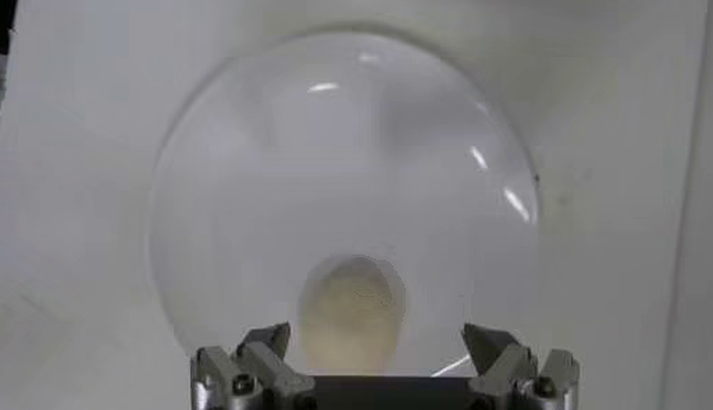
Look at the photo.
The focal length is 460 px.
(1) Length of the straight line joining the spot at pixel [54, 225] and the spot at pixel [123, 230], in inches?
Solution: About 2.0 inches
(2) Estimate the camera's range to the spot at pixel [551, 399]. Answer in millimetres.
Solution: About 143 millimetres
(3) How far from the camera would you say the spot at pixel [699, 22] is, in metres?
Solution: About 0.423 metres
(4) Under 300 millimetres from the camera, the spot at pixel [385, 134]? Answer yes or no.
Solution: No
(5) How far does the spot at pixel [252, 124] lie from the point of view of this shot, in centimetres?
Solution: About 36.5 centimetres
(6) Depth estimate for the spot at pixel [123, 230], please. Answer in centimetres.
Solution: About 35.4 centimetres
